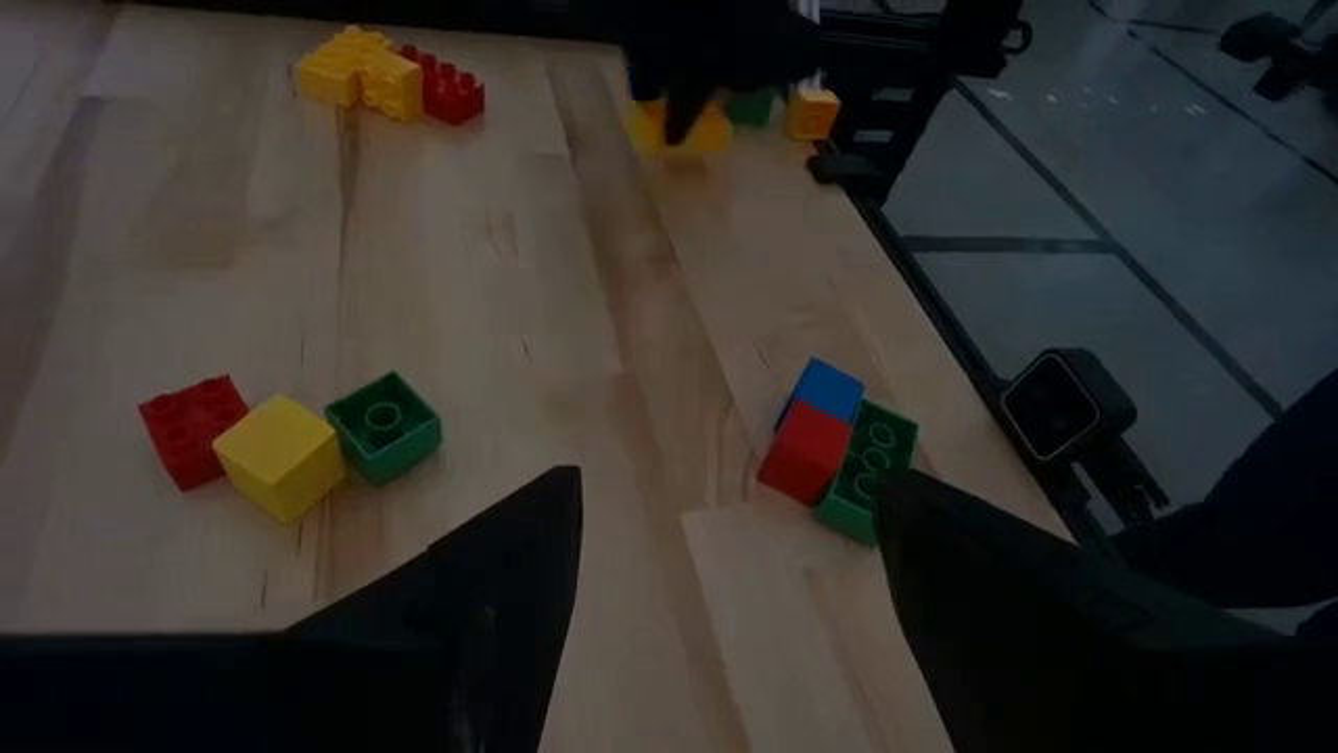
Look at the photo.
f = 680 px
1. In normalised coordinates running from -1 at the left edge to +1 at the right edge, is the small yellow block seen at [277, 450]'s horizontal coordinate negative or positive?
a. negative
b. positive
a
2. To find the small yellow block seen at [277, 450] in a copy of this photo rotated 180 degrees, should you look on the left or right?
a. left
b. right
b
